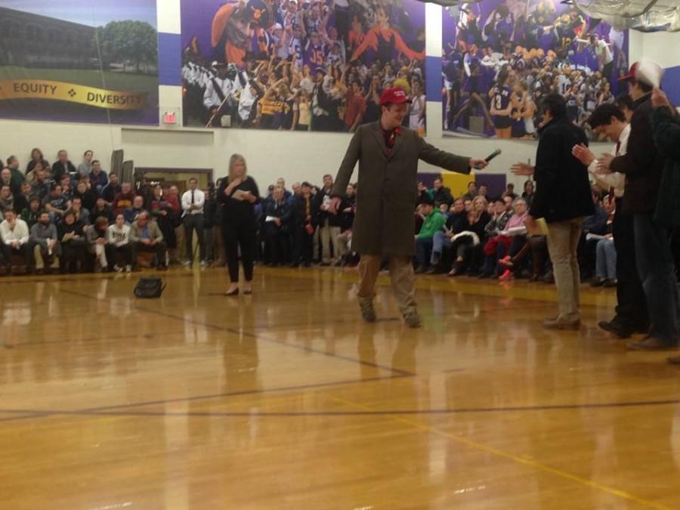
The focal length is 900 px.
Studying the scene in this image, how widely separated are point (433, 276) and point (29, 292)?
5424 millimetres

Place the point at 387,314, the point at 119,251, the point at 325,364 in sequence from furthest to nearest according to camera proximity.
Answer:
the point at 119,251
the point at 387,314
the point at 325,364

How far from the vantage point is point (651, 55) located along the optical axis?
25.0 meters

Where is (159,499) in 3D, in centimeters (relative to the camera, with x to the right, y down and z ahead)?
(-53, 72, 267)

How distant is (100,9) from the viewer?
18.7 m

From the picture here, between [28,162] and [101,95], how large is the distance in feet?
6.91

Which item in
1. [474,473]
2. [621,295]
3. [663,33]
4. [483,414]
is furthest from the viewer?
[663,33]

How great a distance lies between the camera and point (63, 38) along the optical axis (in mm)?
18281

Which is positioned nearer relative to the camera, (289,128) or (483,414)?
(483,414)

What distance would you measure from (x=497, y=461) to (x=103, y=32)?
17361 millimetres

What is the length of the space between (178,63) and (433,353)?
15.3 metres

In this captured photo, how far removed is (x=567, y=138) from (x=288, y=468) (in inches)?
166

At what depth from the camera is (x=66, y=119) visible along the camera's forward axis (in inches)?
727

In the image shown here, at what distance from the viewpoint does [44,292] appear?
1055cm

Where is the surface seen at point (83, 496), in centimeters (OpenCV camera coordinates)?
(-77, 72, 271)

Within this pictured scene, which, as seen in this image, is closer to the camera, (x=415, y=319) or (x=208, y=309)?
(x=415, y=319)

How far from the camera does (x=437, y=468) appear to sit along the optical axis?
2963 millimetres

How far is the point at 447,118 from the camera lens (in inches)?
894

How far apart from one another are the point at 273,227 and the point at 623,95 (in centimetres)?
1081

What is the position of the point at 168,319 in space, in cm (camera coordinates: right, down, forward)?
(-140, 53, 741)

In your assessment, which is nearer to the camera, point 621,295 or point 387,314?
point 621,295

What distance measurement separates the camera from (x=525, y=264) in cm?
1211

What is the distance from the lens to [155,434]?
11.4 feet
